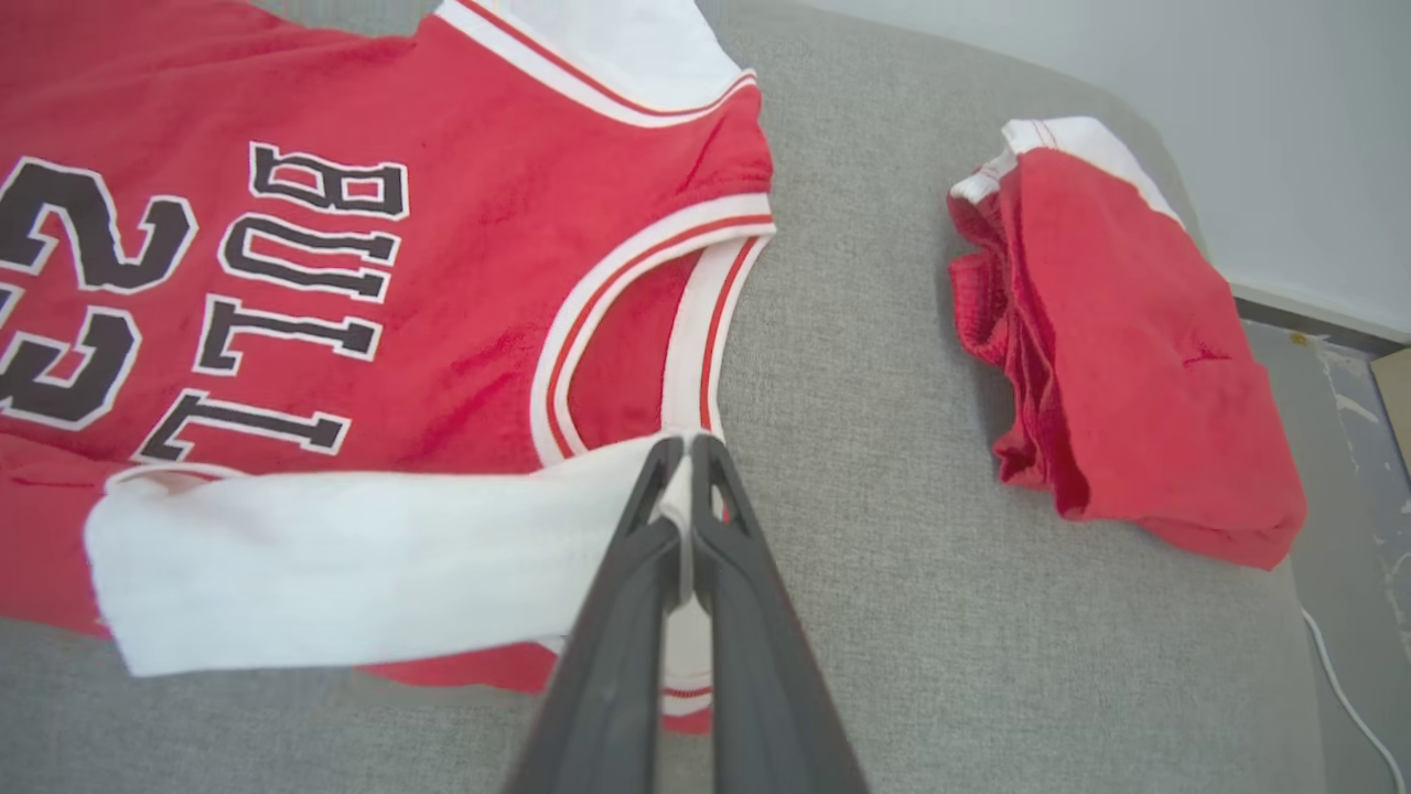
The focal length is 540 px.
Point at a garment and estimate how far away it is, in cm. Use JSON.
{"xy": [1095, 304], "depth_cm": 20.2}
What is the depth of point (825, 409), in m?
0.22
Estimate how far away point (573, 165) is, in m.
0.22
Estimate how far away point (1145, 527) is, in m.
0.22
